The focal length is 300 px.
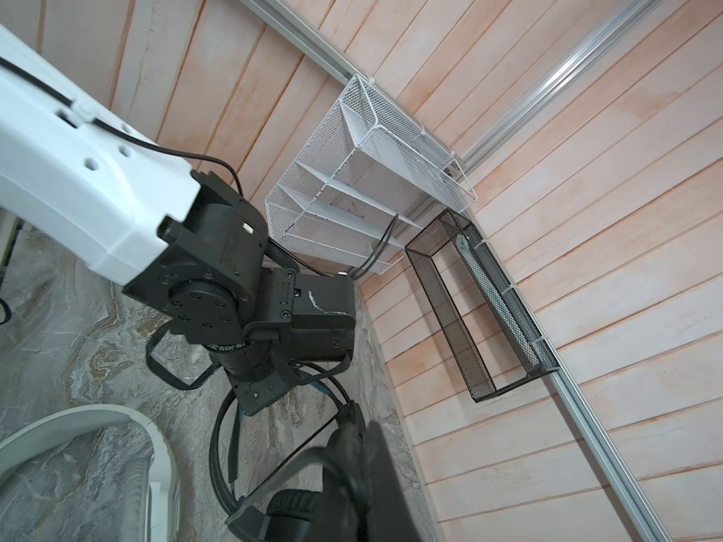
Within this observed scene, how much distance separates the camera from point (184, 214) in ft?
0.58

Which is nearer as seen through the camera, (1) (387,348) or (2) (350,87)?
(2) (350,87)

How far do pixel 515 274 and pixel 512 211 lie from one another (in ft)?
0.44

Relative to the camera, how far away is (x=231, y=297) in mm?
195

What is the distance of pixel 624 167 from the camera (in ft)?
1.83

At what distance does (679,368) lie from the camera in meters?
0.48

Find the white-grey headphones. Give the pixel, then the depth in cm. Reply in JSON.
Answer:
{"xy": [63, 422], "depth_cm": 33.7}

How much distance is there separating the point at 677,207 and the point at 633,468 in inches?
15.99

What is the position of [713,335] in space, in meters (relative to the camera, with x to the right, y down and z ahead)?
(0.527, 0.091, 0.464)

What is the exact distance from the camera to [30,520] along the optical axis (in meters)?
0.32

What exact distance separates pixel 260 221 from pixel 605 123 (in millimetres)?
693

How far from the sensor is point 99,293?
47.0cm

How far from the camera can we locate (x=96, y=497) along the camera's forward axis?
361 millimetres

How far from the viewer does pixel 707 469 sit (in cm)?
45.2

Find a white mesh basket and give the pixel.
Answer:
[359,188]

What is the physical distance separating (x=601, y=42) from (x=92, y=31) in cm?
84.1

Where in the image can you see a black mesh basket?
[476, 301]

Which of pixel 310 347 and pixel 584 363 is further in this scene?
pixel 584 363

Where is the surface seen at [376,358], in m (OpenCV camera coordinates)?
(0.038, 0.219, 0.819)

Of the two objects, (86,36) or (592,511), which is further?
(592,511)

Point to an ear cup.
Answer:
(294, 511)
